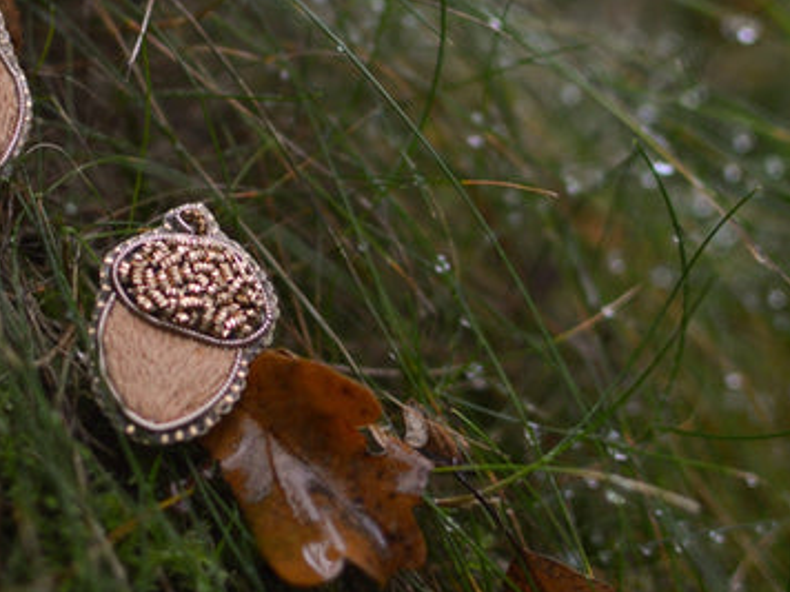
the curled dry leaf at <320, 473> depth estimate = 259 millimetres
